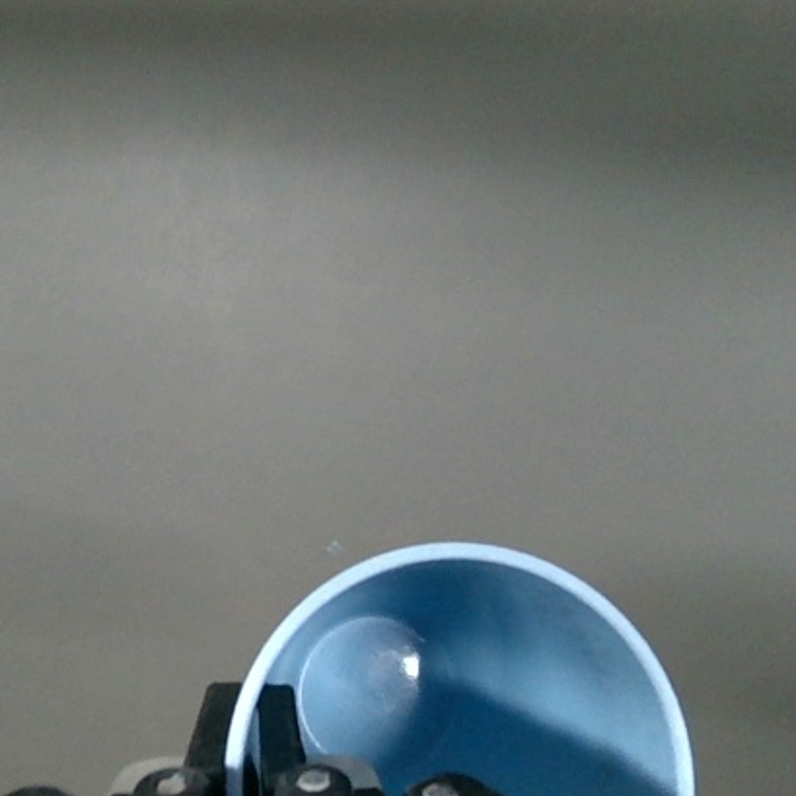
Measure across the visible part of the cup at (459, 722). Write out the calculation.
True span: about 8.3 cm
Opposite edges: (231, 729), (684, 716)
Apparent span = sqrt((684 - 231)^2 + (729 - 716)^2) = 453 px
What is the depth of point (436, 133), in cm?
49.8
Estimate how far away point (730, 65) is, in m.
0.457
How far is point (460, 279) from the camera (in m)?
0.508
